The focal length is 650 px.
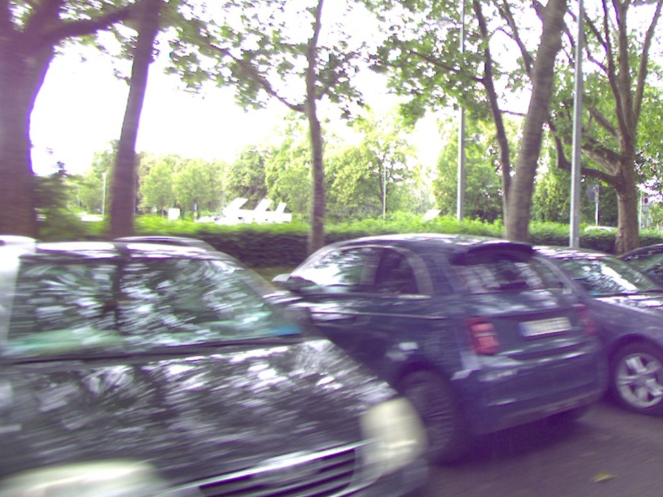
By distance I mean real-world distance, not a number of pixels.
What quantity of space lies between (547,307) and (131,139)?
4465 mm

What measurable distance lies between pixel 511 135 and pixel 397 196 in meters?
17.9

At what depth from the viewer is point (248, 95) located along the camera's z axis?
62.6 ft

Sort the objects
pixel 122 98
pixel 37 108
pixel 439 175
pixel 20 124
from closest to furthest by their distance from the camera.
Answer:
1. pixel 122 98
2. pixel 20 124
3. pixel 37 108
4. pixel 439 175

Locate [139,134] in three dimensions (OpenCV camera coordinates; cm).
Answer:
(-190, -112, 687)

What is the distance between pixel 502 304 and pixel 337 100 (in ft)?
60.9

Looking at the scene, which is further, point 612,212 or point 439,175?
point 439,175

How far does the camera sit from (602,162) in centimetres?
2556

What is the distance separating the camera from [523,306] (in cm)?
436

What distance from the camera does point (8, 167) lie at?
12552 mm

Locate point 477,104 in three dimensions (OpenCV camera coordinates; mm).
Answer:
(6281, -5917, 27150)

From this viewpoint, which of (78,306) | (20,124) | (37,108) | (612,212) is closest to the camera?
(78,306)

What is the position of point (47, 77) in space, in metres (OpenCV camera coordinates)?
(-5.62, -3.31, 13.87)

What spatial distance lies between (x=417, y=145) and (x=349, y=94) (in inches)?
1961

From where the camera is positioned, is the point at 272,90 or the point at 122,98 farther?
the point at 272,90

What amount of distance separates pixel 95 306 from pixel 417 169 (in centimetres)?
6649

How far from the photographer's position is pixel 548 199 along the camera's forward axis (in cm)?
5000

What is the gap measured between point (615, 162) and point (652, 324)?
69.2 ft

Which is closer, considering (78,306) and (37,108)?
(78,306)

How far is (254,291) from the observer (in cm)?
377

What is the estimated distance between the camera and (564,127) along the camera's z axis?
23.1 m

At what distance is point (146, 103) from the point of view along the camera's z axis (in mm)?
6837

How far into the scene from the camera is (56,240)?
4.35 m
